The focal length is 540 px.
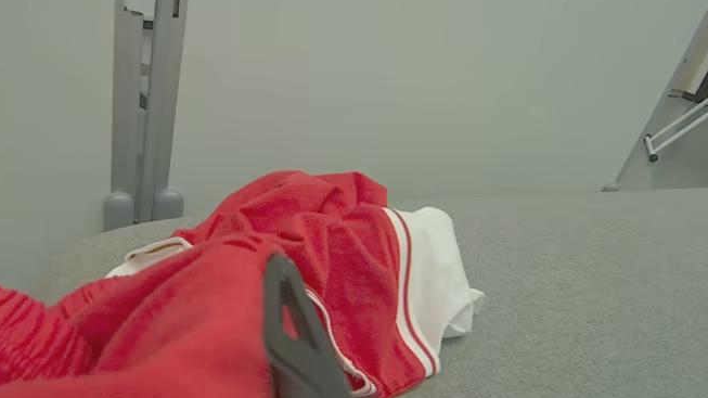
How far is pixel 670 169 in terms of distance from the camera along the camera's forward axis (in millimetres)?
2330

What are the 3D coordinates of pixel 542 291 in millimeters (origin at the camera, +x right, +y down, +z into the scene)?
(146, 74, 445)

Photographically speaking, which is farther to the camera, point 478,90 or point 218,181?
point 478,90

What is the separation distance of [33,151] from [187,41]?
9.27 inches

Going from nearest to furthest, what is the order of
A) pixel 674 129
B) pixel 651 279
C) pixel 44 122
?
1. pixel 651 279
2. pixel 44 122
3. pixel 674 129

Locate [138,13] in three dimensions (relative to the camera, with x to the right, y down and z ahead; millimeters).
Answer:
(-250, -219, 611)

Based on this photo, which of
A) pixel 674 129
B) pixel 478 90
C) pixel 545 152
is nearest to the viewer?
pixel 478 90

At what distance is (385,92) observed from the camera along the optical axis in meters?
0.833

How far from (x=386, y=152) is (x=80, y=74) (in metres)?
0.474

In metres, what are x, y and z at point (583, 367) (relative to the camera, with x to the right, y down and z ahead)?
(0.147, 0.109, 0.364)

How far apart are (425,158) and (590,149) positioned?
37.6 cm

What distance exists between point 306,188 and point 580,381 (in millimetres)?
213

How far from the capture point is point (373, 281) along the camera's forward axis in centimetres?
31.4

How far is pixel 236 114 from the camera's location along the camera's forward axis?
0.729 meters

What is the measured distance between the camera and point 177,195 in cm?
72.7

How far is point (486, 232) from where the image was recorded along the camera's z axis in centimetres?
52.7

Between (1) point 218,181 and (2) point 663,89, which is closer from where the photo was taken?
(1) point 218,181

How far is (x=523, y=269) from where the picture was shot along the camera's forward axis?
47.0 centimetres

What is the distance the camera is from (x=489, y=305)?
15.96 inches

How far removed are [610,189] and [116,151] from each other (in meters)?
0.986

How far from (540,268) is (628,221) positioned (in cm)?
20.7

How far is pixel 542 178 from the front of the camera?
3.605 ft

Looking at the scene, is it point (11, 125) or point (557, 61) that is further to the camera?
point (557, 61)
